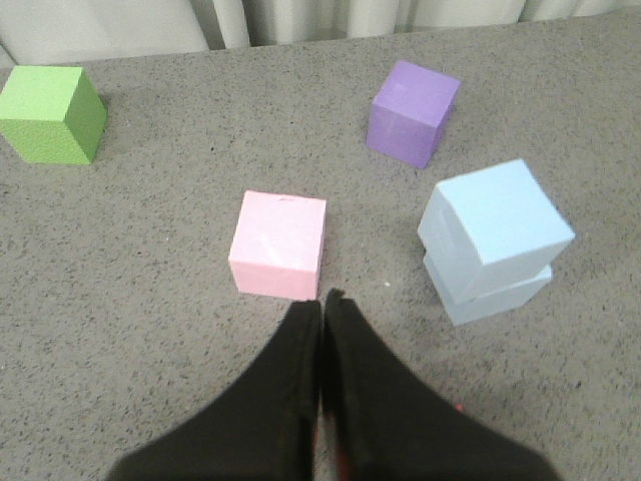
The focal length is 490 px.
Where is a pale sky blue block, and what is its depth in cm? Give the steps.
Location: (496, 222)
Opposite edges: (432, 258), (547, 197)
Apparent size = √((547 − 432)² + (258 − 197)²) = 130 px
Physical size ≈ 8.1 cm
Depth = focal length × physical size ÷ apparent size = 490 × 8.1 ÷ 130 = 30.5 cm
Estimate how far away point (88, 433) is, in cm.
33.6
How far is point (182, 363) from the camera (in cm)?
36.1
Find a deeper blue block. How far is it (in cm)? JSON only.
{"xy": [501, 296], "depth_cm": 34.3}
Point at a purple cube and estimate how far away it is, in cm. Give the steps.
Location: (411, 112)
Opposite edges: (392, 156), (426, 68)
Apparent size = √((426 − 392)² + (156 − 68)²) = 94 px
Physical size ≈ 8.1 cm
Depth = focal length × physical size ÷ apparent size = 490 × 8.1 ÷ 94 = 42.2 cm
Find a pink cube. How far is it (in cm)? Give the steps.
Location: (278, 245)
Opposite edges: (270, 296), (283, 194)
Apparent size = √((283 − 270)² + (296 − 194)²) = 103 px
Physical size ≈ 7.9 cm
Depth = focal length × physical size ÷ apparent size = 490 × 7.9 ÷ 103 = 37.6 cm
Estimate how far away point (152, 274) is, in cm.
39.6
